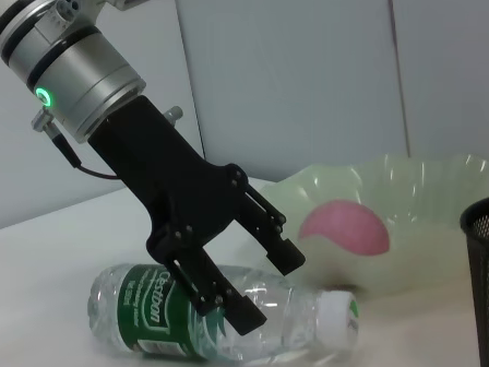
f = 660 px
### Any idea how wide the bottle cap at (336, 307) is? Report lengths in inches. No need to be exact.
1 in.

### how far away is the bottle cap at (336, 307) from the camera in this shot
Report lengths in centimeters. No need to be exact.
39 cm.

